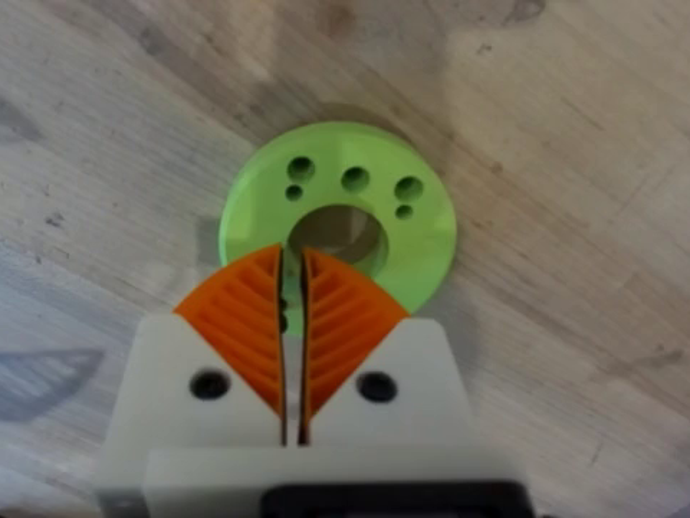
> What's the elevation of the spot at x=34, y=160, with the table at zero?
0.0 inches.
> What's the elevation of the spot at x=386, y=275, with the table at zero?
1.0 inches.
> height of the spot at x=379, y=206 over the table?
1.0 inches.
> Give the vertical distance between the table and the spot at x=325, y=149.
0.9 inches.
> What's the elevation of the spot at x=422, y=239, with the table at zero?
1.0 inches.
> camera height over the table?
7.7 inches.
